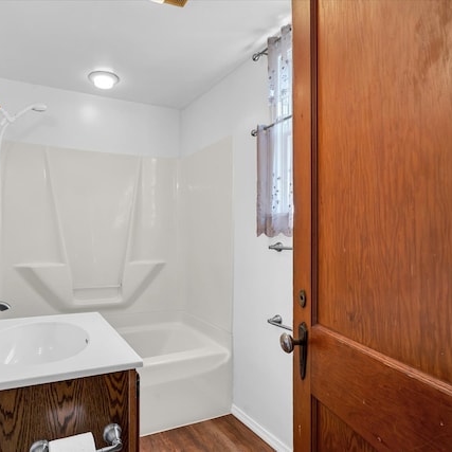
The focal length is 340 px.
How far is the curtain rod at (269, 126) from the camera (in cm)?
193.0
